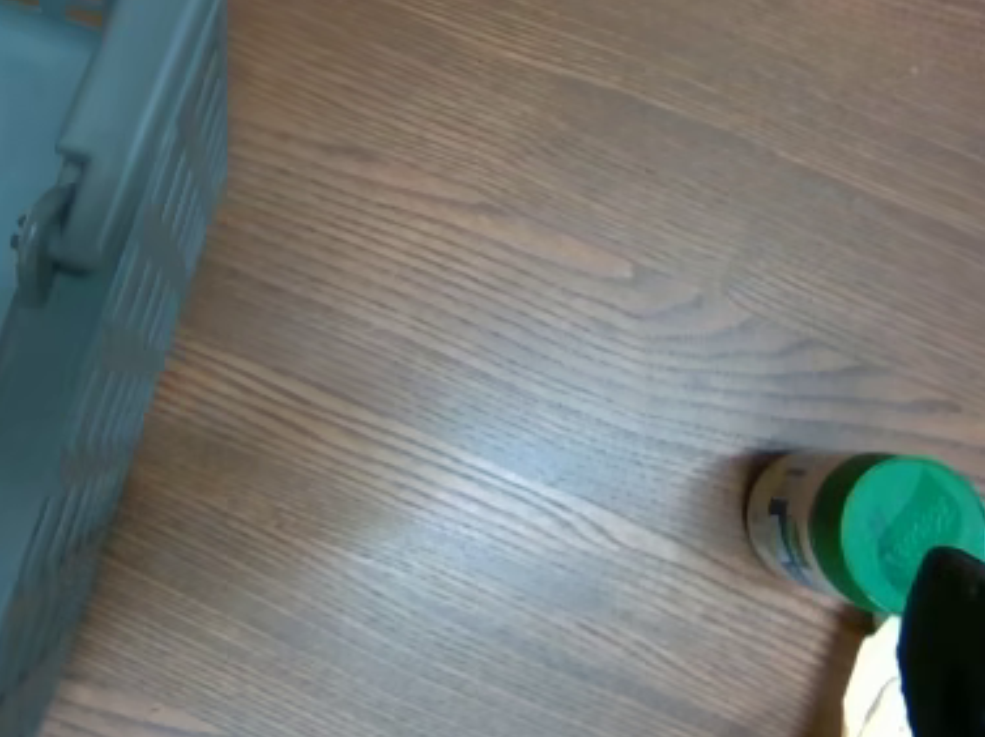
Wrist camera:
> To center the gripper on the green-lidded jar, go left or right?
Right, judging by the image.
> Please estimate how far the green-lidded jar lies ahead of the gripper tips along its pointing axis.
Roughly 15.9 cm ahead of the tips.
